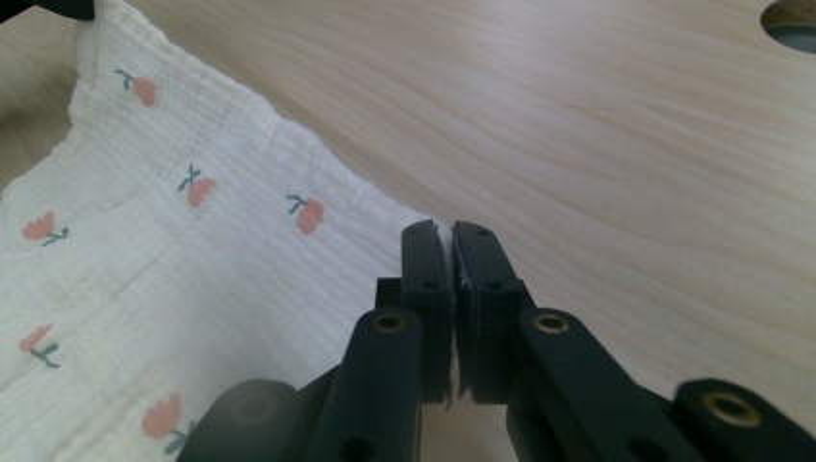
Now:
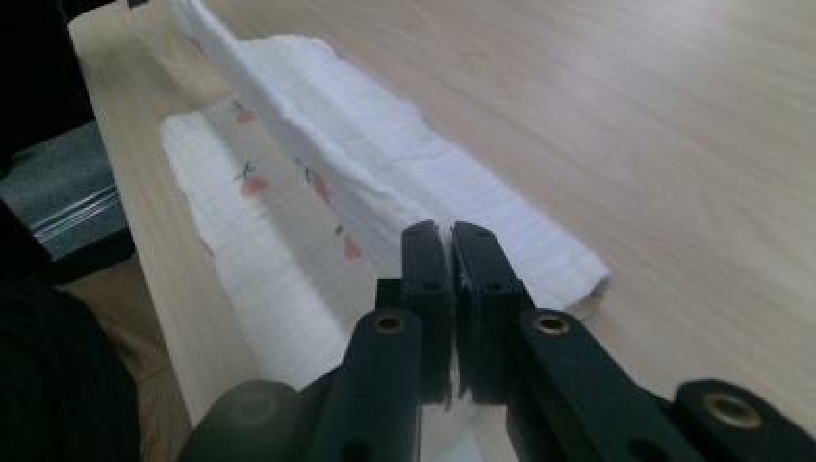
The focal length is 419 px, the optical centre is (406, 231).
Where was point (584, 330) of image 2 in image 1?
on the gripper
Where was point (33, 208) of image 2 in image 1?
out of view
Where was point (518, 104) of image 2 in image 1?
[218, 264]
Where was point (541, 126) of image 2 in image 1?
[238, 302]
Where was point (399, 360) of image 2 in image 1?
on the gripper
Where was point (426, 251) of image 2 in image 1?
on the gripper
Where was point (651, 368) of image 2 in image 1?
out of view
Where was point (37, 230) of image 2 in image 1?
out of view
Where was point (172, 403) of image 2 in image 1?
out of view
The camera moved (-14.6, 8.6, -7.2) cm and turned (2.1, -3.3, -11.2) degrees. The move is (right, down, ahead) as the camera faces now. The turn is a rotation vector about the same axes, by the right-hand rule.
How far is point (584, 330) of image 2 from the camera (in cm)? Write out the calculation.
Match in image 1: it moves with the camera, so can't triangulate
Depth by eye ≈ 6.9 cm
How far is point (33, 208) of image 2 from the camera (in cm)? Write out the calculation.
Match in image 1: out of view, so can't triangulate
Depth by eye ≈ 129.8 cm
